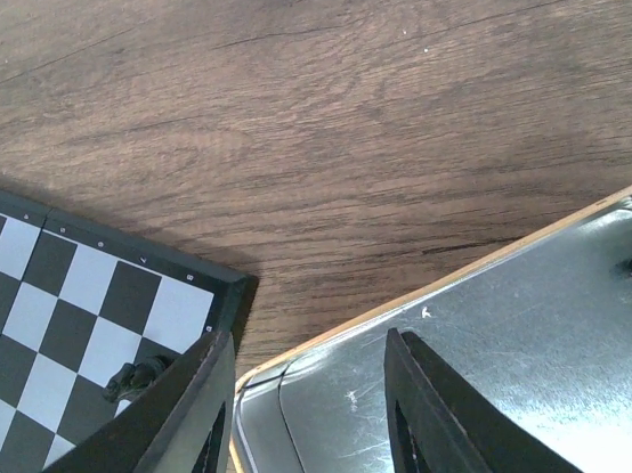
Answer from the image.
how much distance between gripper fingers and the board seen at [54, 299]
approx. 213 millimeters
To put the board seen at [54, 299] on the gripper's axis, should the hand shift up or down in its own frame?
down
